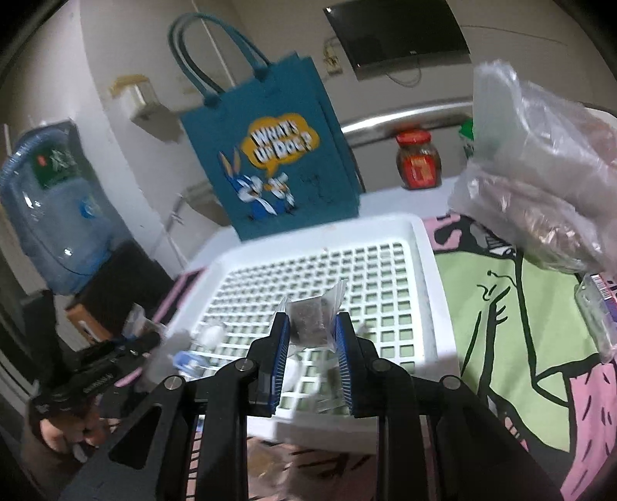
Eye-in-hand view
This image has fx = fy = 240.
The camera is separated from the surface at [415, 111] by 355 millimetres.
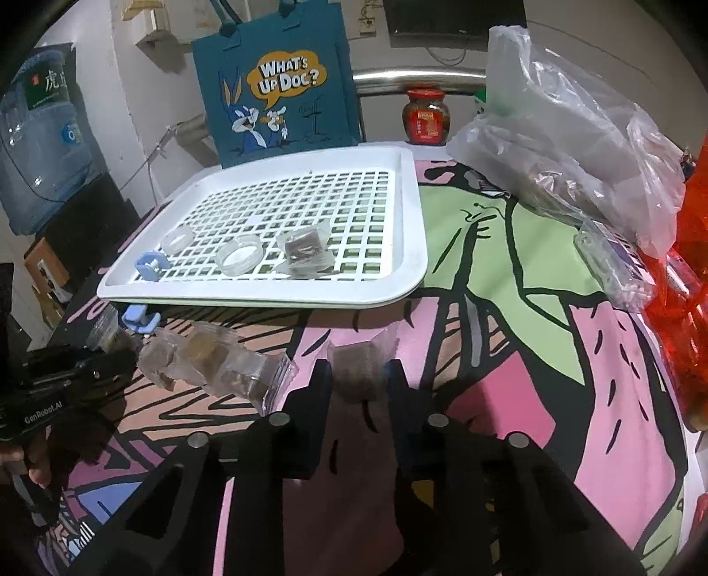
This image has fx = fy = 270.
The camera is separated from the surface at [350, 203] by 251 millimetres.
